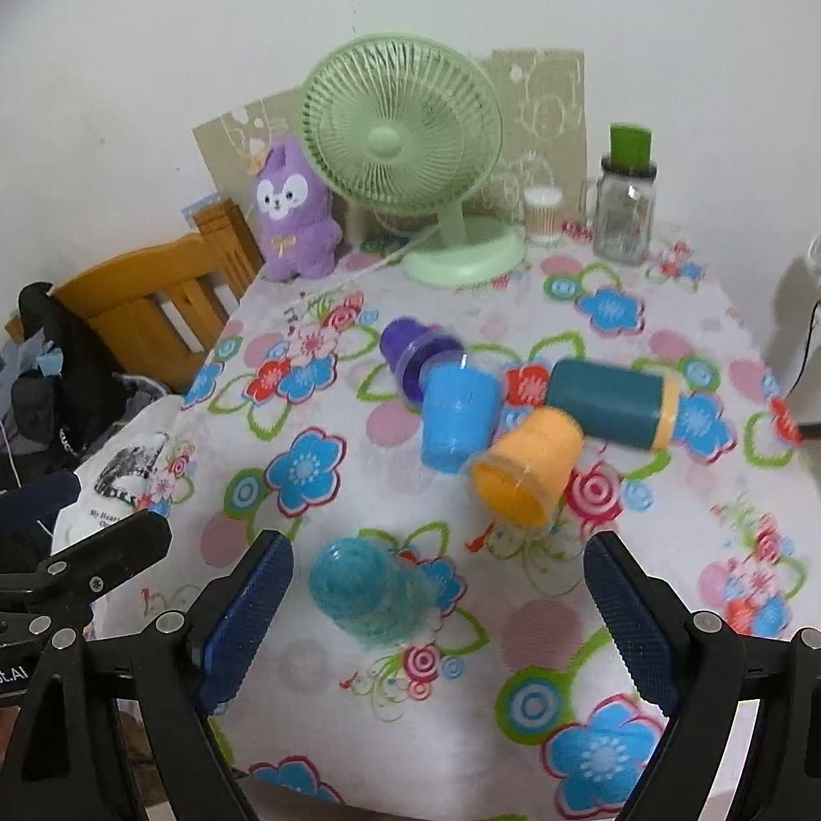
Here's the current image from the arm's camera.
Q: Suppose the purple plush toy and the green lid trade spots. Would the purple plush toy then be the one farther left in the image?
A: no
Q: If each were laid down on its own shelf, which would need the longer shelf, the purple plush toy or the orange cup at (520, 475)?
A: the purple plush toy
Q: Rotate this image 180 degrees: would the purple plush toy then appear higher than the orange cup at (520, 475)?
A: no
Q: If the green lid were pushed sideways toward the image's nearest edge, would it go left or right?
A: right
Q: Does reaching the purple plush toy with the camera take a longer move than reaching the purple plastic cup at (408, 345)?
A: yes
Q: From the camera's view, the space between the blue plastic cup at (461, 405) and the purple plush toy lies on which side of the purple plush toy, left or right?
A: right
